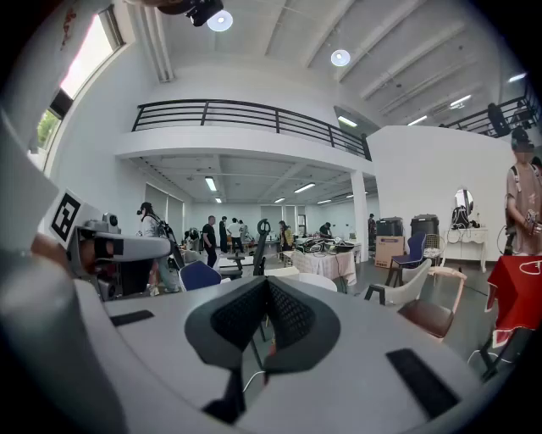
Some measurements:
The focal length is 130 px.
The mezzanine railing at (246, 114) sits 2.239 m from the camera.
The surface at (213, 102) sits 2.009 m from the camera.
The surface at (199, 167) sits 2.941 m from the camera.
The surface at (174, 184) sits 3.984 m from the camera.
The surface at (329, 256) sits 1.436 m from the camera.
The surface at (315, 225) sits 5.600 m from the camera.
